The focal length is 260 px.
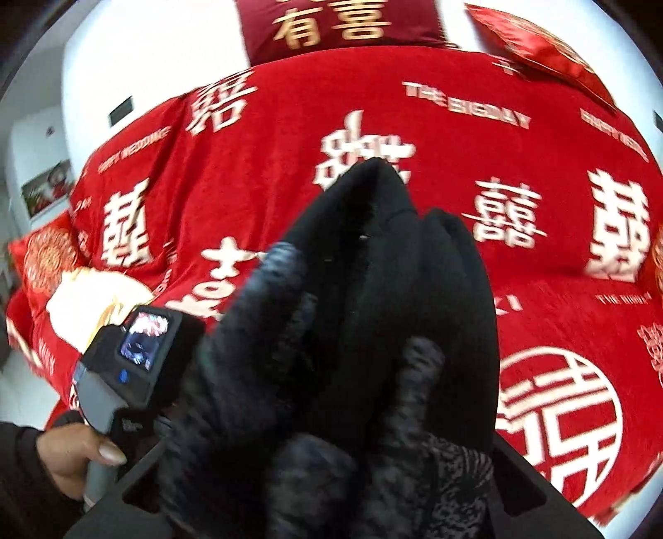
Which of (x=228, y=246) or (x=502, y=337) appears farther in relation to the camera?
(x=228, y=246)

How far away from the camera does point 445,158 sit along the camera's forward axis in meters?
0.45

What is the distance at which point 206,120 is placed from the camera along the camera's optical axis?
0.53 metres

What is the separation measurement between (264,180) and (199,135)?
0.27 meters

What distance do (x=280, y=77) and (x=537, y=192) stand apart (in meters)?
0.65

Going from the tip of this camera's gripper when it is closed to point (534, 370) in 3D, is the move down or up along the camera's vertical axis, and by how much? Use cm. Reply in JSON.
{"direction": "down", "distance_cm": 9.6}

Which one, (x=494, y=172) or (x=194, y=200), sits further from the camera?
(x=194, y=200)

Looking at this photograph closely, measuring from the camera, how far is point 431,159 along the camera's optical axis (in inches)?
17.94

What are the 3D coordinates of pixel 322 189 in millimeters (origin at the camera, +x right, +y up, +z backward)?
(-22, 191, -505)

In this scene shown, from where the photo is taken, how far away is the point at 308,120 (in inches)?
18.80

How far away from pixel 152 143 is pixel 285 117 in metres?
0.49

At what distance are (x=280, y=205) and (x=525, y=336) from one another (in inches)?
21.36

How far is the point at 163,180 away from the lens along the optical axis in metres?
0.61

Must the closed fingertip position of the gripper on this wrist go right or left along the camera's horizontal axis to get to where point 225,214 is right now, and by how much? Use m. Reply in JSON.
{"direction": "left", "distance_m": 0.261}

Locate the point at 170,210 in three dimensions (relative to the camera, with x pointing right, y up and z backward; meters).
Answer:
(-0.471, 0.209, -0.617)

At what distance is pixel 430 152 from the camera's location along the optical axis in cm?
45.3

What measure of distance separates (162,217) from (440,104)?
801 millimetres

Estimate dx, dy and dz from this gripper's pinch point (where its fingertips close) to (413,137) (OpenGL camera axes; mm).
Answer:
(166, 337, -322)

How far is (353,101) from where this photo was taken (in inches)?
17.82

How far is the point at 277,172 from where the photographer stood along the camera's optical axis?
1.681ft

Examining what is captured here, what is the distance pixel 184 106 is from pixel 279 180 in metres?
0.46

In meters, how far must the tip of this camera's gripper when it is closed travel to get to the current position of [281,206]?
0.46

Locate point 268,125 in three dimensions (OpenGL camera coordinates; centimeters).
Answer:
(-14.7, 35.9, -49.5)

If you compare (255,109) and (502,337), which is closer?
(502,337)

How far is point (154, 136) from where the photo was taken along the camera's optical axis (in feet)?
1.89
